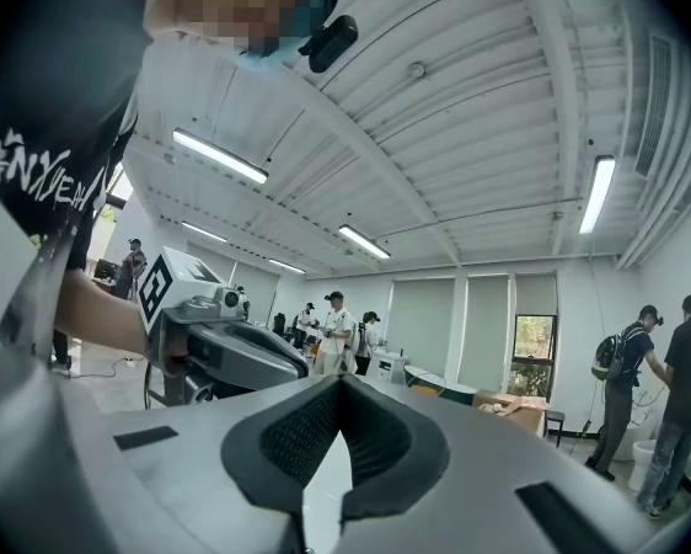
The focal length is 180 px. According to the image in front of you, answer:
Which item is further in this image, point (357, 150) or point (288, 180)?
point (288, 180)

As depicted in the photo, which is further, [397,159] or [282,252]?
[282,252]

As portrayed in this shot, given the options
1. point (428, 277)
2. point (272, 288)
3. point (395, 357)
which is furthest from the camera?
point (272, 288)

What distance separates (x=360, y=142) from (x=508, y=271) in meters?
3.38

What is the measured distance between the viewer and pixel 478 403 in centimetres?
192.4

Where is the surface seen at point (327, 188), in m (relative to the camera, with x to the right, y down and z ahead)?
(-0.254, -1.281, 2.575)

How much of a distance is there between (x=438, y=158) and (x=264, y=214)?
3258 millimetres

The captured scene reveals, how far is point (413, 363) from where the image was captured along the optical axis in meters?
3.63

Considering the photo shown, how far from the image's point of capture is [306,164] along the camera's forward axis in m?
2.17

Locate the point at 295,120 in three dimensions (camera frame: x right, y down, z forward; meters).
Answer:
(-0.494, -1.606, 1.561)

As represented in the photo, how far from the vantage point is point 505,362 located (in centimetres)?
245.6

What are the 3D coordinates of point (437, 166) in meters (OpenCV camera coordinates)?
(1.012, -1.228, 1.801)

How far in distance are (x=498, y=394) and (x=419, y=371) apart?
4.525 feet

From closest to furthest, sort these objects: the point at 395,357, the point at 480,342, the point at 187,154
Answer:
the point at 187,154, the point at 480,342, the point at 395,357

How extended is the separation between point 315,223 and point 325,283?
2.45 meters

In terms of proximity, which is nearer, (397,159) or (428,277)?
(397,159)

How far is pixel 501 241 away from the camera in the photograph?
8.749ft

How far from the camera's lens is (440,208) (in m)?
2.43

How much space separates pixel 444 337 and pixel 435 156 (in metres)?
3.20

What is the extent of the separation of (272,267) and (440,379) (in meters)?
4.76

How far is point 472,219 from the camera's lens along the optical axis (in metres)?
2.42

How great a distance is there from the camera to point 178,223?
13.777 ft

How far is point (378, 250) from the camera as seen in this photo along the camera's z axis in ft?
11.01
